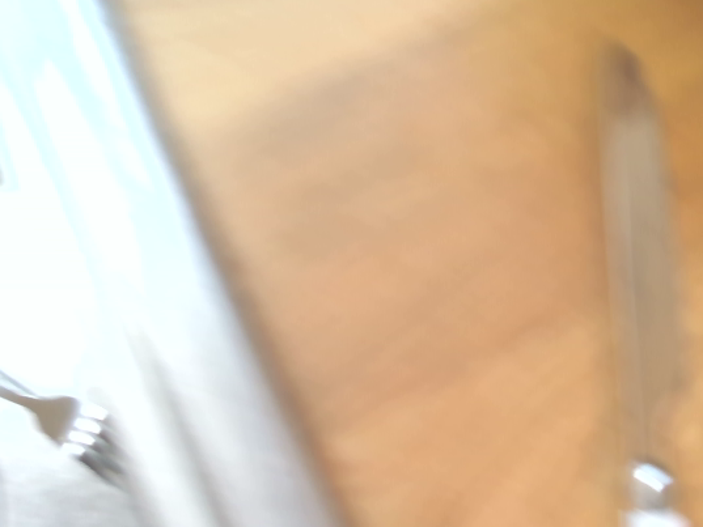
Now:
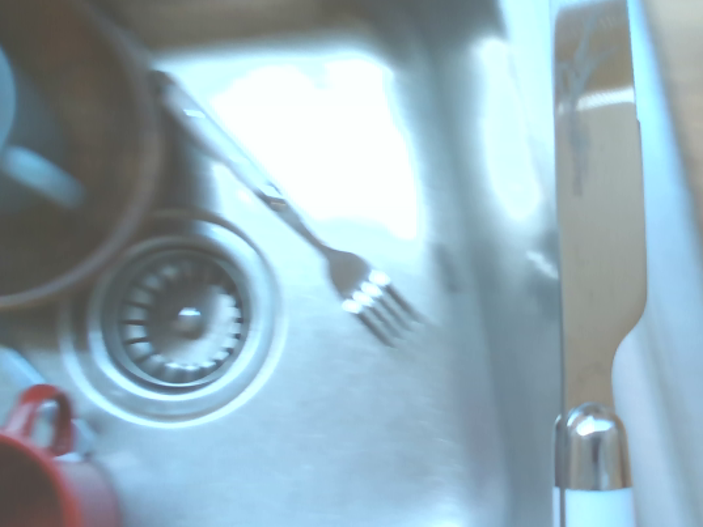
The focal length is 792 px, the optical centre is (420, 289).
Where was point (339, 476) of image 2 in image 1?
out of view
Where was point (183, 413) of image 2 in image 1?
out of view
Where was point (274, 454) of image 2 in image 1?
out of view
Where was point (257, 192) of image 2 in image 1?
out of view
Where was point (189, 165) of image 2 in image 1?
out of view
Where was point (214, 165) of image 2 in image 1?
out of view
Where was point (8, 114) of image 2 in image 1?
out of view
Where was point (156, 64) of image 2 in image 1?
out of view
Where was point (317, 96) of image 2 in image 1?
out of view
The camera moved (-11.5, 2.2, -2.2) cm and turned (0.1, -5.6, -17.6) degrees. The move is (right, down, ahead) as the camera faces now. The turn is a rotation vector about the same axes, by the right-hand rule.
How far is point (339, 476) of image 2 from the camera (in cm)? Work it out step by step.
Match in image 1: out of view, so can't triangulate
Depth ≈ 43.0 cm
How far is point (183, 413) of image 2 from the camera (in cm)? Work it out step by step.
Match in image 1: out of view, so can't triangulate
Depth ≈ 43.5 cm
